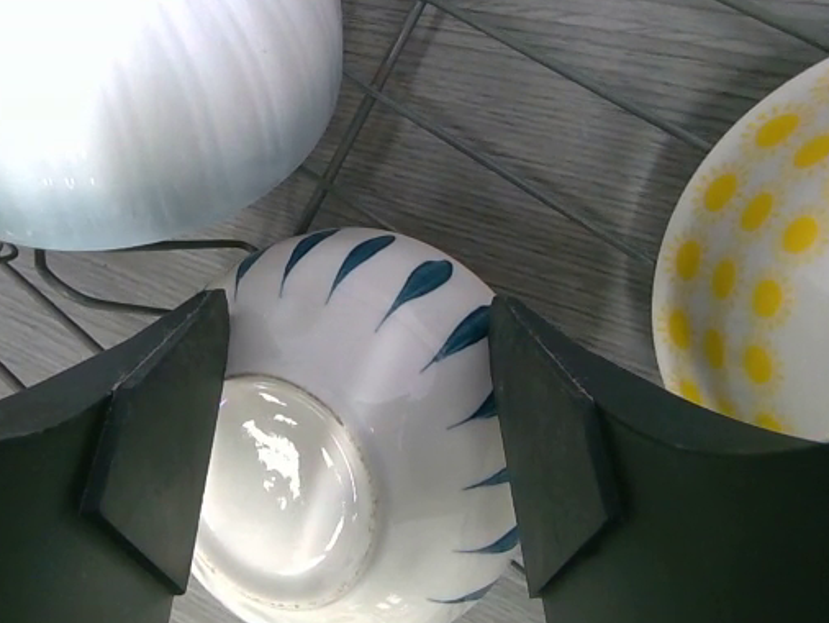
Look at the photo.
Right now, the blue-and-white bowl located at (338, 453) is 34 mm from the gripper tips.
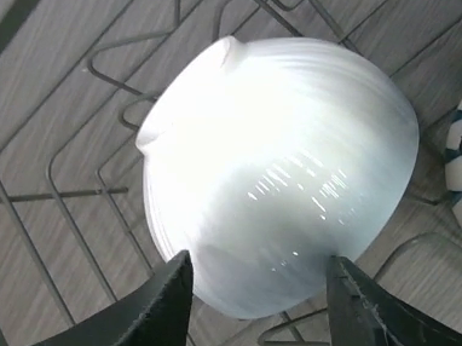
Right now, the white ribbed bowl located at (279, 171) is 29 mm from the gripper tips.
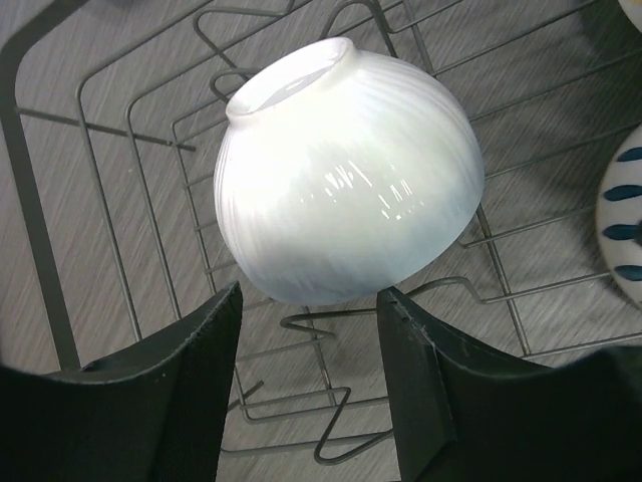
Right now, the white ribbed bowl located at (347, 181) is 46 mm from the gripper tips.
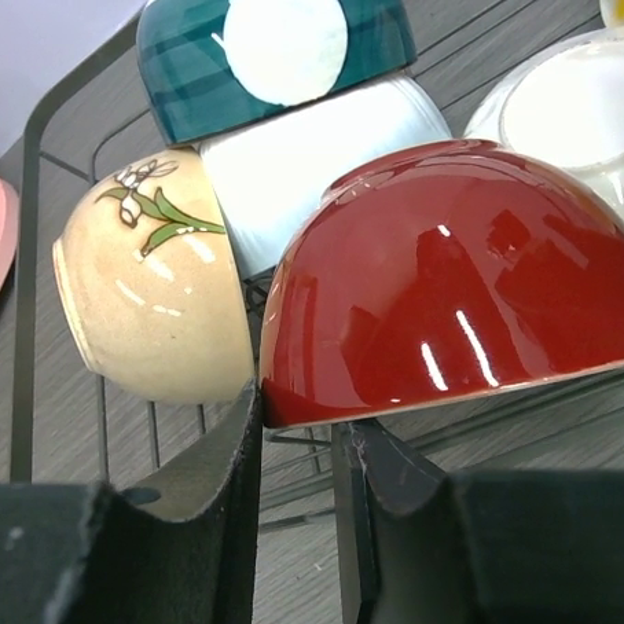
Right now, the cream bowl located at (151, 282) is 80 mm from the gripper tips.
